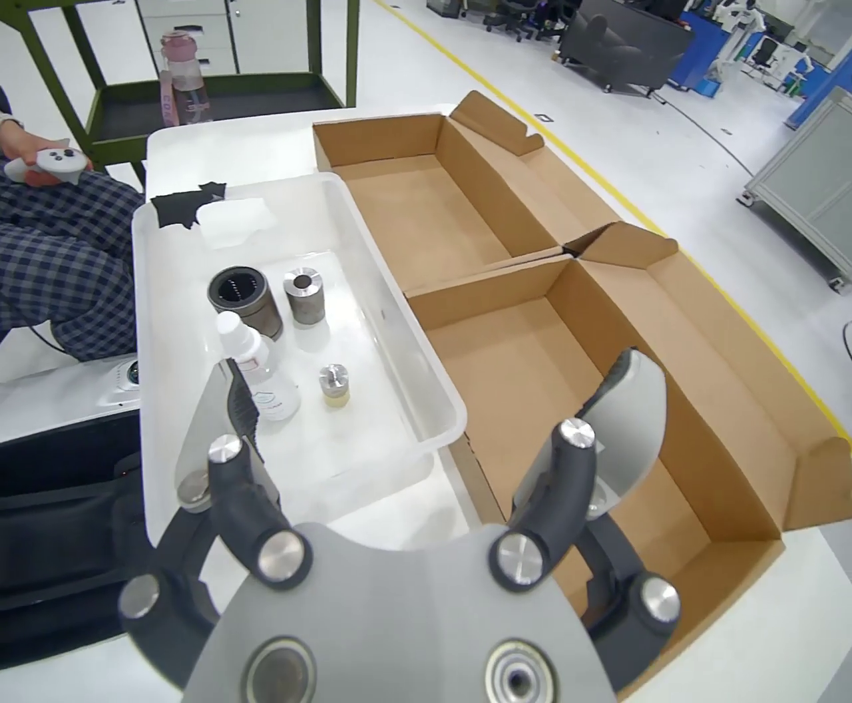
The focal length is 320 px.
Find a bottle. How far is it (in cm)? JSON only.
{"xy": [255, 372], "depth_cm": 22.3}
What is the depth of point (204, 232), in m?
0.315
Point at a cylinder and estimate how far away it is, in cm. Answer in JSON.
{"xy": [305, 297], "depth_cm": 31.2}
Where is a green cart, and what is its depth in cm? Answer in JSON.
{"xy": [257, 84], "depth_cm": 96.5}
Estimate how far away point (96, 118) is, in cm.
75.2
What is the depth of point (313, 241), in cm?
38.2
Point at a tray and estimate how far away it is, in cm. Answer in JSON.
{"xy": [392, 293], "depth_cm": 26.5}
